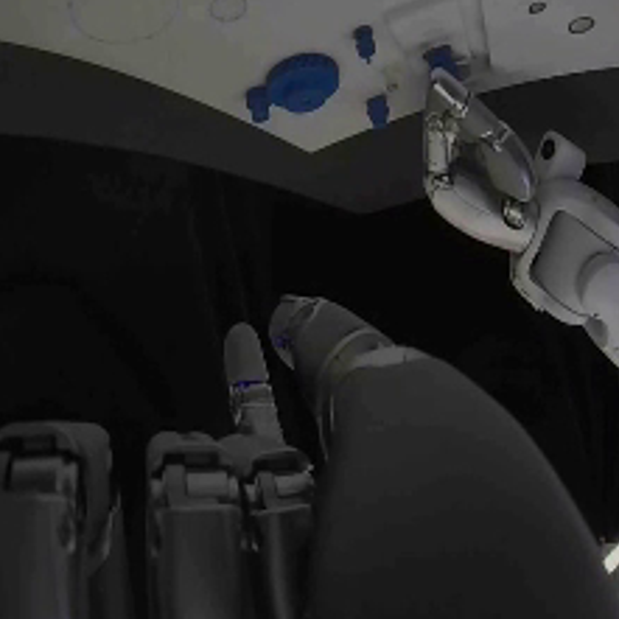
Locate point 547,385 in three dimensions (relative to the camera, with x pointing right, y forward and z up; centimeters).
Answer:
(74.0, 101.1, -16.6)

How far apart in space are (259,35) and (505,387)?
1054 mm

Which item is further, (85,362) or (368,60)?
(85,362)

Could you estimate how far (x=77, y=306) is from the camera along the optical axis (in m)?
0.632

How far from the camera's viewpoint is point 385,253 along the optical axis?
1051 millimetres

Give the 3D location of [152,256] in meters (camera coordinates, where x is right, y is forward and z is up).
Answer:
(-0.317, 0.735, 0.094)

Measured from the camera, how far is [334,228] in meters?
1.053

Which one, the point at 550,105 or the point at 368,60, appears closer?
the point at 368,60

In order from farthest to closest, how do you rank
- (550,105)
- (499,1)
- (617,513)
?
(617,513)
(550,105)
(499,1)

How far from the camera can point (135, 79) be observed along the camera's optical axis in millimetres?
256

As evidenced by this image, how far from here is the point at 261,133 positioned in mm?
409

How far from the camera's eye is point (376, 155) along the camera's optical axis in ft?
1.778

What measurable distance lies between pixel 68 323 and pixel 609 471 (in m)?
1.648

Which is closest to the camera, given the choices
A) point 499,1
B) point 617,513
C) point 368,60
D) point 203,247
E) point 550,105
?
point 499,1

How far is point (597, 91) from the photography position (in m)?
0.343

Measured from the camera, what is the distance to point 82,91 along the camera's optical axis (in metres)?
0.244

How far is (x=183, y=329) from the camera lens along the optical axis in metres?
0.786

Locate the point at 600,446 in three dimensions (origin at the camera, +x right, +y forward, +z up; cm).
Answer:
(102.9, 103.3, -35.0)

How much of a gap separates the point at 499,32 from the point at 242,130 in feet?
0.851

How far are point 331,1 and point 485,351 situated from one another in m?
0.989

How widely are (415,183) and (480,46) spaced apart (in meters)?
0.448

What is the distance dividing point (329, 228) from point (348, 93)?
70.2 centimetres

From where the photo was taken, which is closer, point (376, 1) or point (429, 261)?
point (376, 1)
